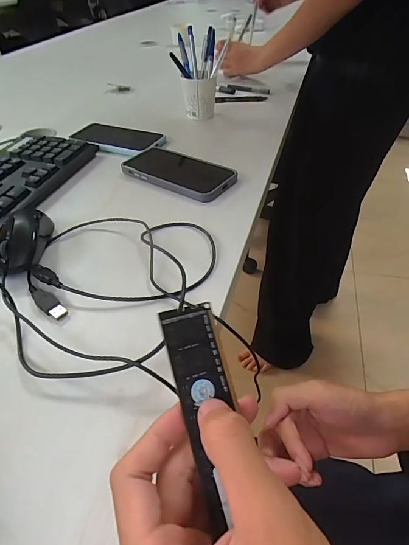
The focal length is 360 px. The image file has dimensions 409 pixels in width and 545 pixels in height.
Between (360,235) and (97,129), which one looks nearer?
(97,129)

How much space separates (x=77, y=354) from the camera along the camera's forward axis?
0.280 m

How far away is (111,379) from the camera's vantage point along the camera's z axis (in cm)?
27.7

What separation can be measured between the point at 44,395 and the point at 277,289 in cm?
95.2

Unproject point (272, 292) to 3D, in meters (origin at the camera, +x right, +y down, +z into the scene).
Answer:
(0.218, 0.066, 1.164)

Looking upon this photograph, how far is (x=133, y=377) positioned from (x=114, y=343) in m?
0.046

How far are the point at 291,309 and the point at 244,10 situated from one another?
6.532 ft

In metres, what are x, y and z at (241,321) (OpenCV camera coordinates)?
(0.131, 0.174, 1.289)

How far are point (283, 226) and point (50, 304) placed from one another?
2.383ft

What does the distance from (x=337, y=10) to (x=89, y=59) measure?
30.35 inches

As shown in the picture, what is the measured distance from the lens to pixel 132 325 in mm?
326

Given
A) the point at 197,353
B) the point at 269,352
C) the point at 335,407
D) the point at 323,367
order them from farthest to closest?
the point at 269,352, the point at 323,367, the point at 335,407, the point at 197,353

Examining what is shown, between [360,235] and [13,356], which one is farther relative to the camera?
[360,235]

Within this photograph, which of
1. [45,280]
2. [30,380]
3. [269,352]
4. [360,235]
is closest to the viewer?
[30,380]

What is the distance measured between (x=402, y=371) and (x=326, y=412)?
98.0cm

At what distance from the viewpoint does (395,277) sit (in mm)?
1414

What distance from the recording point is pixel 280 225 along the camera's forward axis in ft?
3.102

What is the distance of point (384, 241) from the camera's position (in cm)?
152.8

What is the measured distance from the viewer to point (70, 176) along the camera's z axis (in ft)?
1.718

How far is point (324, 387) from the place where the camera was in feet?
1.051

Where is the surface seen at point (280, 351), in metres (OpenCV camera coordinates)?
(0.268, 0.276, 1.269)

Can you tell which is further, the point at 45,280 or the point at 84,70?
the point at 84,70

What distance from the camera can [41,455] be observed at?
24.3 cm
